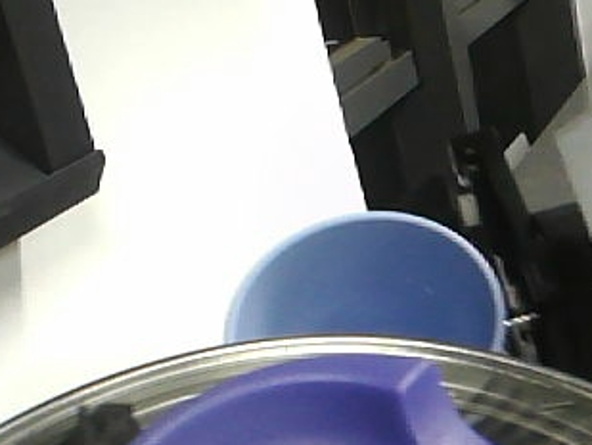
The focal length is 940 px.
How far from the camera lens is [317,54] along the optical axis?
2.714 ft

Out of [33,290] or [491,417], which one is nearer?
[491,417]

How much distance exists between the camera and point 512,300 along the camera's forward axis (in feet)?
1.009

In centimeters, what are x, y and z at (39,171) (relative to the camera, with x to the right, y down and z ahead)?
(-12.8, -2.6, 49.0)

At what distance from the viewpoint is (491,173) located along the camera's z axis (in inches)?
12.88

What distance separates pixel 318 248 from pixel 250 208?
421 millimetres

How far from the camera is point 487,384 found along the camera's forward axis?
196 mm

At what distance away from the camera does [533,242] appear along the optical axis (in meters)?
0.299

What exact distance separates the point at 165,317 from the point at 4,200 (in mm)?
212

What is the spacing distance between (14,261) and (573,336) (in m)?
0.357

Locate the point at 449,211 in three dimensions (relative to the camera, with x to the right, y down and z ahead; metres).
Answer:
(0.055, -0.004, 0.336)

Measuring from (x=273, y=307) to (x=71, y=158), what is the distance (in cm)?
21.4

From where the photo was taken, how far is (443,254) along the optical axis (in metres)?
0.317

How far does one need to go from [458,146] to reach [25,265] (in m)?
0.304

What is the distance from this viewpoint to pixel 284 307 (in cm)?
32.6

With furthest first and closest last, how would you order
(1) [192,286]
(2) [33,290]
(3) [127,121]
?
(1) [192,286], (3) [127,121], (2) [33,290]

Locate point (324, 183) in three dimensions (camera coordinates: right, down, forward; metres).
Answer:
(0.026, -0.035, 0.844)

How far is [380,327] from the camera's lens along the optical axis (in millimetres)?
344

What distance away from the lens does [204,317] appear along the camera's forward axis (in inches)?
27.40

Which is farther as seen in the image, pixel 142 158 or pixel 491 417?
pixel 142 158

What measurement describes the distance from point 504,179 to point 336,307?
0.075 metres

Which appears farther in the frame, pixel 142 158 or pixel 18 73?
pixel 142 158

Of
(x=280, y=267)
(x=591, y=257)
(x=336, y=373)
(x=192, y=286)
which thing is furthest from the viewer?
(x=192, y=286)
